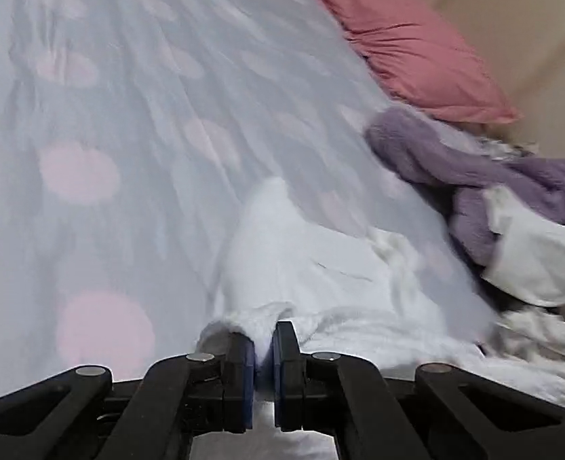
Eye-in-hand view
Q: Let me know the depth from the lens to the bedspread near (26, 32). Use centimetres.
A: 45.0
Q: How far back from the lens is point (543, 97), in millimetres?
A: 1182
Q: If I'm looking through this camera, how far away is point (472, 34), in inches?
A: 53.1
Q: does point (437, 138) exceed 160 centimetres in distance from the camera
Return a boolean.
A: False
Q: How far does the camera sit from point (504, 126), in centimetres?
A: 123.0
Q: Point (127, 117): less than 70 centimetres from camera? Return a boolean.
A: True
